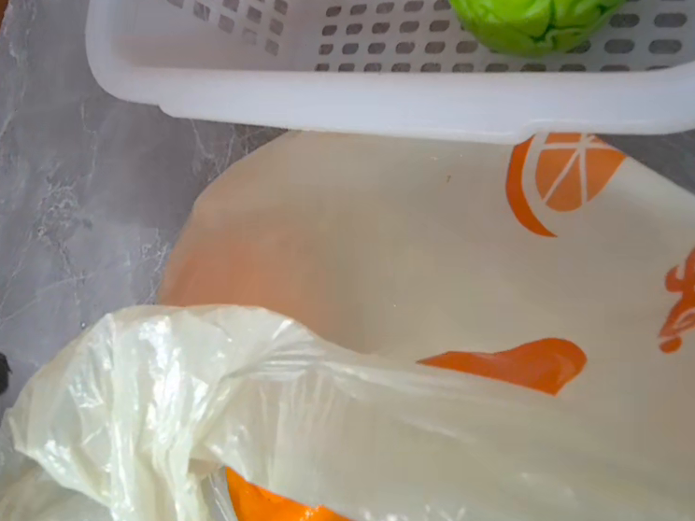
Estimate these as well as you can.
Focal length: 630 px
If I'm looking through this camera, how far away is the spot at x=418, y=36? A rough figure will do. 29 cm
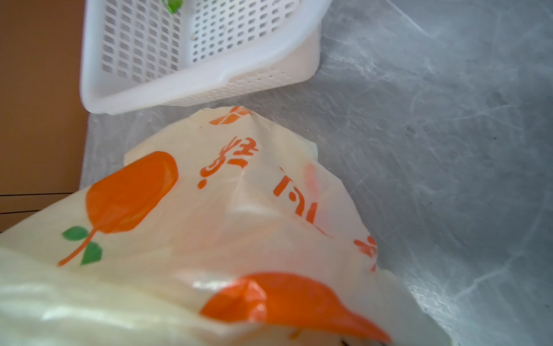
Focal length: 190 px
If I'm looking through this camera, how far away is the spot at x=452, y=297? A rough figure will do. 13 cm
